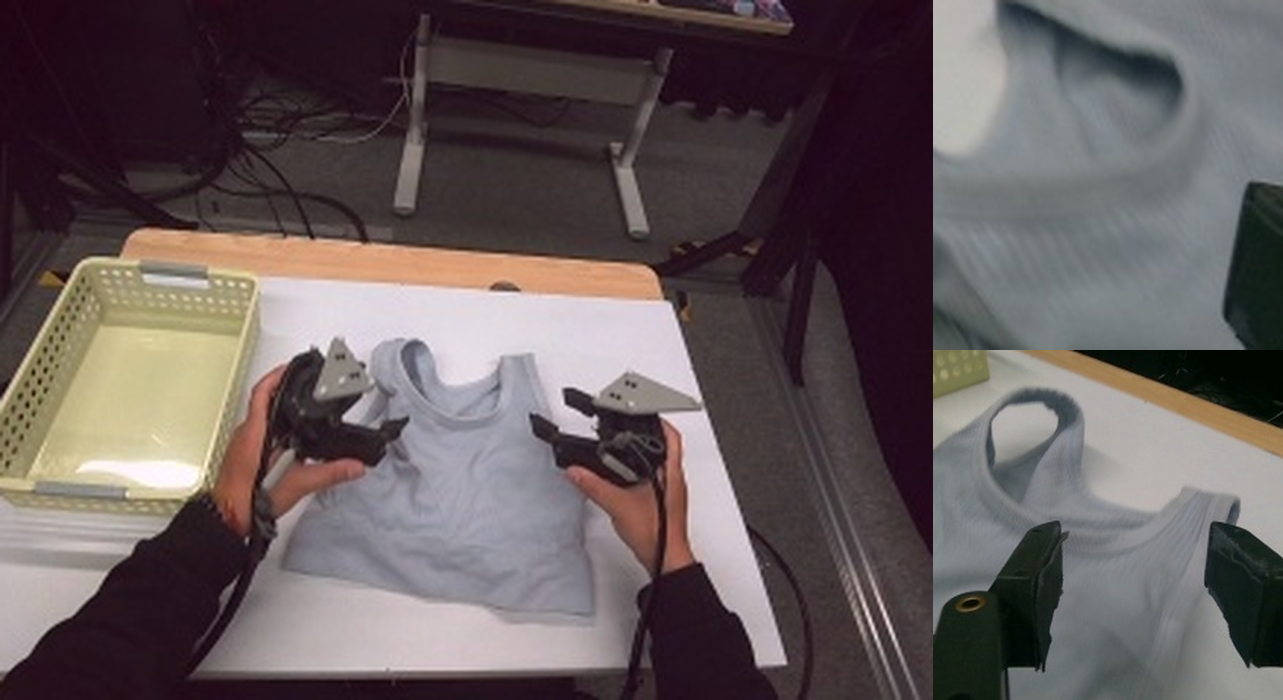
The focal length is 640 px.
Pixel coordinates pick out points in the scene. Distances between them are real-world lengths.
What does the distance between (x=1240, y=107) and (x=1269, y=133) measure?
0.053 feet

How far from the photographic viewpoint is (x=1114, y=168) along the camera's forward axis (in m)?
0.215

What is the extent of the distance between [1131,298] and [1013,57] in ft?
0.465

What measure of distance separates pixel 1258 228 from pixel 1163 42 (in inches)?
7.48

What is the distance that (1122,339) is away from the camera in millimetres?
185

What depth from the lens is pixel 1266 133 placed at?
265mm

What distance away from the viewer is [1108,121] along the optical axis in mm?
267

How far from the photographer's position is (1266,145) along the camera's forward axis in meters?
0.261

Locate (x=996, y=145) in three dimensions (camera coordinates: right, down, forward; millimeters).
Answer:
(-45, -12, 257)

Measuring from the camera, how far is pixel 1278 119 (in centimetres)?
27.2

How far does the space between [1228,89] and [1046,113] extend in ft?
0.240

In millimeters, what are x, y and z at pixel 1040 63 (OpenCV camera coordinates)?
(-30, -48, 281)

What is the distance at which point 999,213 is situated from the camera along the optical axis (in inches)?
7.72

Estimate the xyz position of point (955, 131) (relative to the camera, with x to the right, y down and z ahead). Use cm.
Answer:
(-6.4, -1.9, 26.5)

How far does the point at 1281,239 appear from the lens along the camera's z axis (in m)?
0.094

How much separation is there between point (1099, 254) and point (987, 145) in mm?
83

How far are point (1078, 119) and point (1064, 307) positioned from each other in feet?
0.330

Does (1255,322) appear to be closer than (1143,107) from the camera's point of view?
Yes

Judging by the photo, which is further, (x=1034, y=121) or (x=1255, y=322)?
(x=1034, y=121)

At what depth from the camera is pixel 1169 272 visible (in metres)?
0.202
